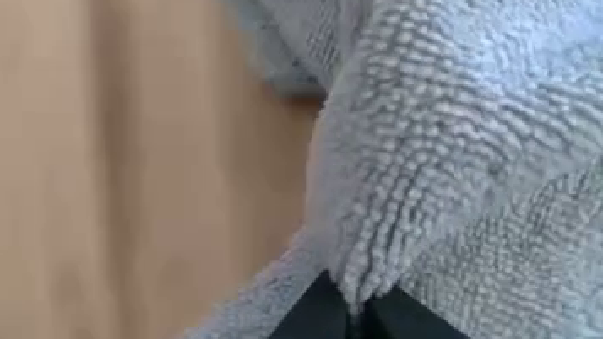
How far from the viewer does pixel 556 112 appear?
10.4cm

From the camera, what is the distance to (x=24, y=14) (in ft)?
0.658

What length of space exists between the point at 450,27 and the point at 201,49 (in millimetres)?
99

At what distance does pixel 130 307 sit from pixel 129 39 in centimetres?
9.0

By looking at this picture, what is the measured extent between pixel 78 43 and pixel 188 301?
9.9 centimetres

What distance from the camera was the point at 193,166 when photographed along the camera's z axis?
0.174 metres

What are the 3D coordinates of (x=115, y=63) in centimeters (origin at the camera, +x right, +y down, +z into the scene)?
(-6.3, -3.6, 18.8)

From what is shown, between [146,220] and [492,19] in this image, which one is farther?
[146,220]

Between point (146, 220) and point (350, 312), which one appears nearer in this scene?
point (350, 312)

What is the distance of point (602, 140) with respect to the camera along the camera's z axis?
4.28 inches

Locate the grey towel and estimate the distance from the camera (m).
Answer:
(343, 258), 0.093 m

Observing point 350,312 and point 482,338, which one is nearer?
point 350,312

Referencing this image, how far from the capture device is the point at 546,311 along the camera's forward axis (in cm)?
12.0

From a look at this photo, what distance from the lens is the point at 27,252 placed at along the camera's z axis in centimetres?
18.1

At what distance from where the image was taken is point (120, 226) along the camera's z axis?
0.175 metres

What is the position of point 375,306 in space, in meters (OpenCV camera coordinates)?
(0.012, 0.022, 0.086)

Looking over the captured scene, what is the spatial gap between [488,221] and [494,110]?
0.080 feet

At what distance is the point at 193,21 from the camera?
0.184 meters
